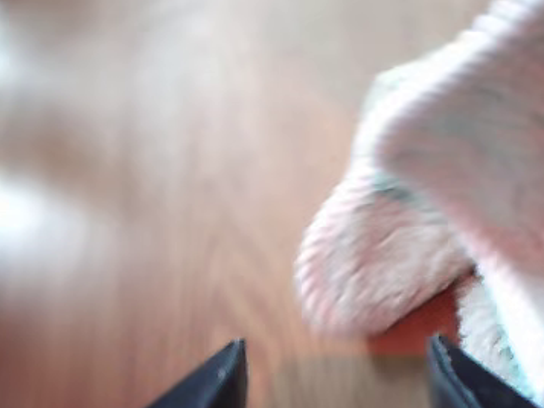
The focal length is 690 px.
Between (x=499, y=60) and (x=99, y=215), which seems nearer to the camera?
(x=499, y=60)

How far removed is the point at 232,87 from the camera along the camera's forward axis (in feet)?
1.152

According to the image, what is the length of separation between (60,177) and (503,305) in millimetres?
257

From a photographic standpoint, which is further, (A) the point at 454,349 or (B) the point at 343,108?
(B) the point at 343,108

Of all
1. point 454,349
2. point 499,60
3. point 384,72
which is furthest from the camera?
point 384,72

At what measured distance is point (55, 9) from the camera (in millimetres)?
449

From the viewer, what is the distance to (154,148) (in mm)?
360

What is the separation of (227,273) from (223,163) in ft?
0.187

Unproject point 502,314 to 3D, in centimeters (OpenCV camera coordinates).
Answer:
(7.5, 3.6, 22.1)

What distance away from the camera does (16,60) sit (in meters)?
0.447

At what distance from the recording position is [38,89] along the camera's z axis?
42.4 cm

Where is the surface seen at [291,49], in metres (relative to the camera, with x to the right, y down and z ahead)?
(0.010, -0.077, 0.342)

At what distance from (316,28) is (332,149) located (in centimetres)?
7.1

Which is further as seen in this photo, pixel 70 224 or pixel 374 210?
pixel 70 224

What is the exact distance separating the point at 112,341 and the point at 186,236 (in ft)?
0.194

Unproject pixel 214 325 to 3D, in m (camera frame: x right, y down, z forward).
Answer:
(-0.025, 0.053, 0.301)

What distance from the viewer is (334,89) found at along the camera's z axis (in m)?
0.320

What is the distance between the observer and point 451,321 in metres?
0.250

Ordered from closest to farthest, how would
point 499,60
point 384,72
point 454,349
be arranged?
point 454,349, point 499,60, point 384,72

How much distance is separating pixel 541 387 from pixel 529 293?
30mm

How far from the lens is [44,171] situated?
1.289ft

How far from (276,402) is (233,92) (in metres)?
0.157

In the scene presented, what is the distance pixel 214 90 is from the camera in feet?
1.170
